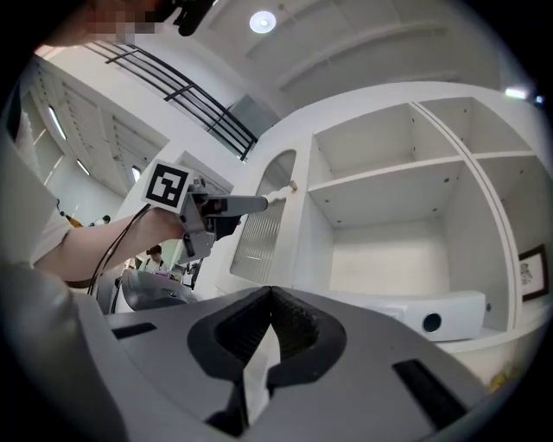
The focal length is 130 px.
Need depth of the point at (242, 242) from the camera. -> ~42.5cm
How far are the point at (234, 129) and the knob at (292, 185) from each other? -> ~245.1cm
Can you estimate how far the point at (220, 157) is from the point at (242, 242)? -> ~162.4cm
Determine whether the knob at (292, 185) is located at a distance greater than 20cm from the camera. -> yep
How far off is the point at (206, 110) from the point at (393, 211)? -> ~260.6cm
